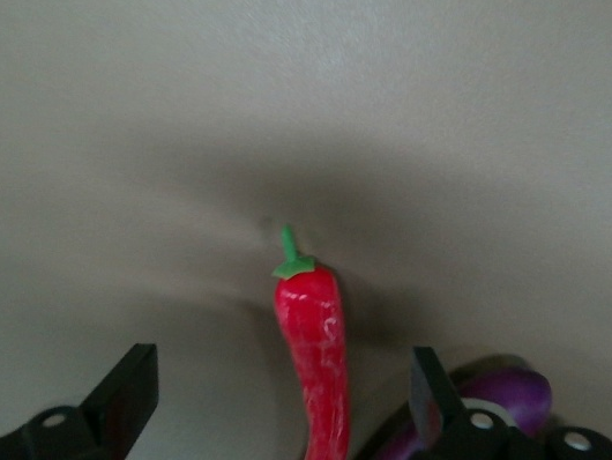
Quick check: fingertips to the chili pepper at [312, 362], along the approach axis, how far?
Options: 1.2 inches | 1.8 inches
1.8 inches
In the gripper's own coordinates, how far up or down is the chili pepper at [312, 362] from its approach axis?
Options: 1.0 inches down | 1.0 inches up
1.0 inches down
